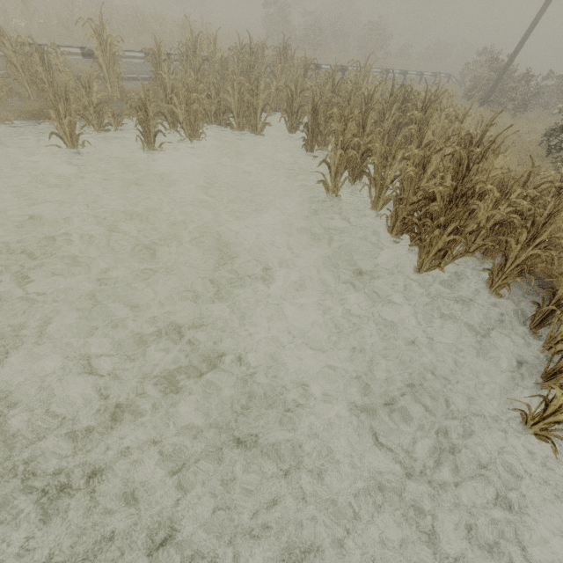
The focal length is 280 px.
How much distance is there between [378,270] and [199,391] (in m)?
3.44

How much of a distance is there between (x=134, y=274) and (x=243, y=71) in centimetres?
916

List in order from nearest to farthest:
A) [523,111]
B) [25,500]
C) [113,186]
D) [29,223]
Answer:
1. [25,500]
2. [29,223]
3. [113,186]
4. [523,111]

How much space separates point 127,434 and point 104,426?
0.89ft

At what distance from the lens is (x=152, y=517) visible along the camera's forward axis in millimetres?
2459

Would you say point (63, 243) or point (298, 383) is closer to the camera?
point (298, 383)

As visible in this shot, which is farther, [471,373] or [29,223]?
[29,223]

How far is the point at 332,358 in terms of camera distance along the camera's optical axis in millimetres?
3654

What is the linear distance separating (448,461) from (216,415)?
7.99ft

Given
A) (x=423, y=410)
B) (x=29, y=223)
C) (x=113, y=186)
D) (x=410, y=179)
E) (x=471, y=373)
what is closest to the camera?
(x=423, y=410)

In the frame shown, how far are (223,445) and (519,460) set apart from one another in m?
3.02

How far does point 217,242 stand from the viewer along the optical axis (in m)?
5.33

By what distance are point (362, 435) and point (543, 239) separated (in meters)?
3.50

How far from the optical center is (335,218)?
240 inches

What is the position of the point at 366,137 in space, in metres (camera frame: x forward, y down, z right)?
(6.35, -3.24, 1.91)

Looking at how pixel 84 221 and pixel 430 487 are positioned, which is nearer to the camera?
pixel 430 487

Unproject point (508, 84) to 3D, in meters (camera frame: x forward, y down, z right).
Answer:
(14.73, -10.33, 11.85)

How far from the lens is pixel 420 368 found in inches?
141

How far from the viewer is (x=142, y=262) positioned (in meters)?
4.77

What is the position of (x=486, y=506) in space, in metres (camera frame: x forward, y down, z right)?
(2.60, 2.07, 1.89)

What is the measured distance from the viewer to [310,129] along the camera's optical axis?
7680mm
